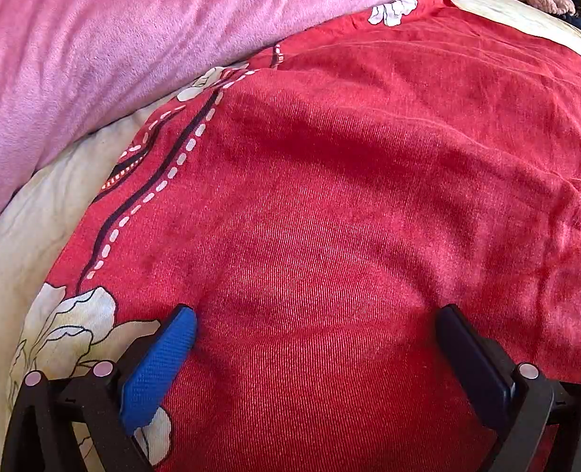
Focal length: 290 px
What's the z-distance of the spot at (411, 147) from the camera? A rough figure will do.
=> It's about 11 centimeters away.
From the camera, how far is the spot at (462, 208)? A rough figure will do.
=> I'd say 11 centimeters.
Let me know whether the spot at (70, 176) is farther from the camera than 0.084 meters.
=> yes
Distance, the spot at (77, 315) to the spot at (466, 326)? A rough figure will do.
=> I get 14 centimeters.
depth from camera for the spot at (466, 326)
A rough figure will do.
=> 8 centimeters.
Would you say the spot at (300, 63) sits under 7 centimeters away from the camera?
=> no
